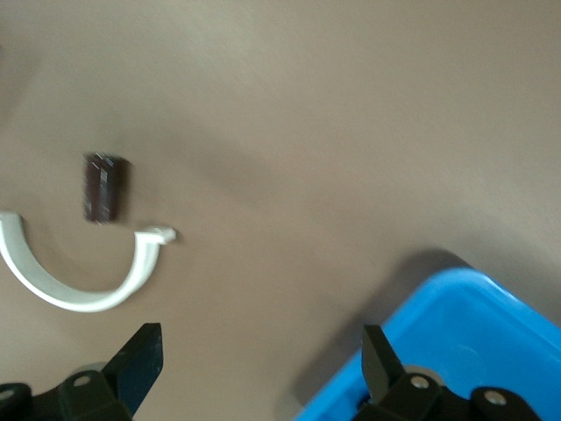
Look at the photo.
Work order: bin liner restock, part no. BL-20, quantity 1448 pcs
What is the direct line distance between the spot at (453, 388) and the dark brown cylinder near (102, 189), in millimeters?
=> The real-world distance between the spot at (453, 388) and the dark brown cylinder near (102, 189) is approximately 384 mm.
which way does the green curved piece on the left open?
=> it's white, not green; opens upward
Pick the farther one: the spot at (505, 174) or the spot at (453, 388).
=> Between the spot at (505, 174) and the spot at (453, 388), the one lying at greater depth is the spot at (453, 388).
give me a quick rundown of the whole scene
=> A plain beige surface with a small dark brown cylinder and a white U-shaped piece on the left. A blue plastic bin or tray sits at the lower right, cut off by the frame. Two black gripper fingers with visible screws come in from the bottom edge.
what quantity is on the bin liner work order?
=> 1448 pcs
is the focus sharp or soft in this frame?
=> Soft
